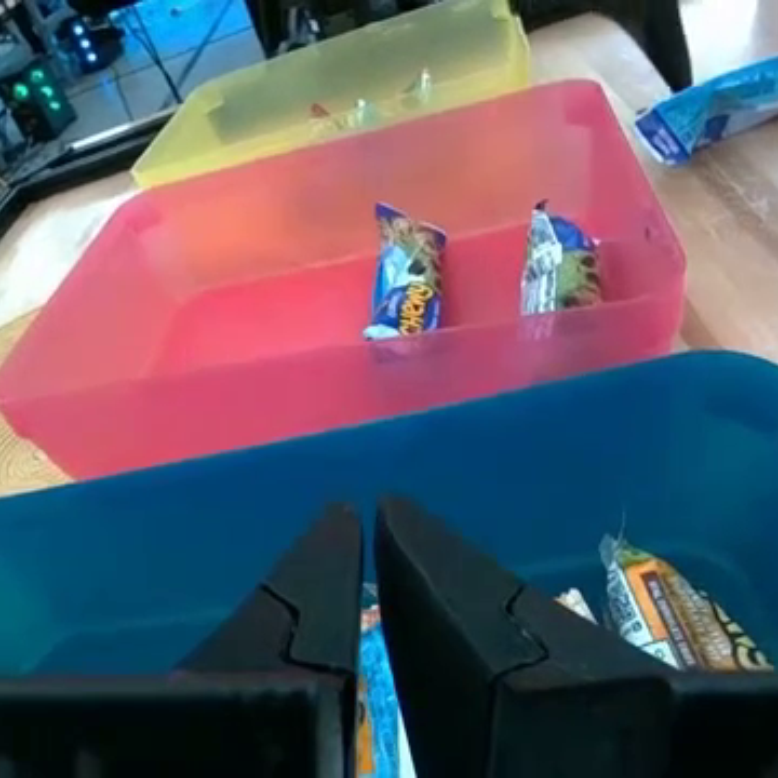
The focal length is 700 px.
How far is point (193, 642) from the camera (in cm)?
24.0
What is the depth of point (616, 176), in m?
0.28
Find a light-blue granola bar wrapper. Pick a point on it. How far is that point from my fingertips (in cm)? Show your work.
Where the fingertips would meet: at (359, 520), depth ≈ 11.0 cm
Light-blue granola bar wrapper: at (748, 96), depth ≈ 36.0 cm
Forward = object depth − fingertip depth = 36.0 − 11.0 = 25.0 cm
Right of the fingertips ≈ 22.6 cm
Down from the fingertips ≈ -17.6 cm
Straight-line distance = √(forward² + right² + down²) = √(25.0² + 22.6² + (-17.6)²) = 38.0 cm
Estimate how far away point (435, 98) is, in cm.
41.8
